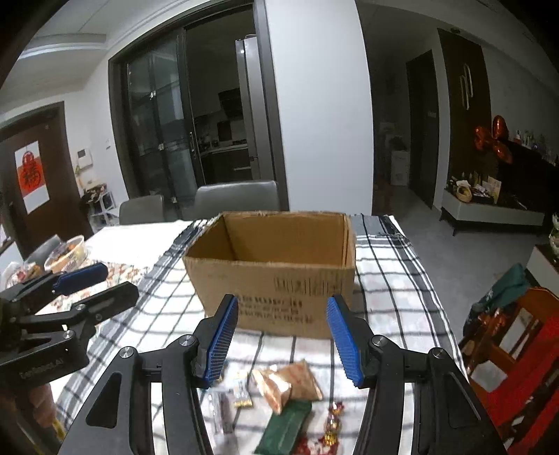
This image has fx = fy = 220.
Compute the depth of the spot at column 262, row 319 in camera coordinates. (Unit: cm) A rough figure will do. 31 centimetres
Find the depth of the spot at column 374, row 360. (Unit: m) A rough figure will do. 0.07 metres
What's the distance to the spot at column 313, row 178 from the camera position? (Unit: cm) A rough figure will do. 138 centimetres
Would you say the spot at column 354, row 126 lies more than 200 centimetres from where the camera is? nope
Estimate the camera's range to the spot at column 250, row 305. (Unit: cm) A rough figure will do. 29 centimetres
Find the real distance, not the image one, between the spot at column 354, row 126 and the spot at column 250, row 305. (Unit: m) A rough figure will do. 1.27 metres
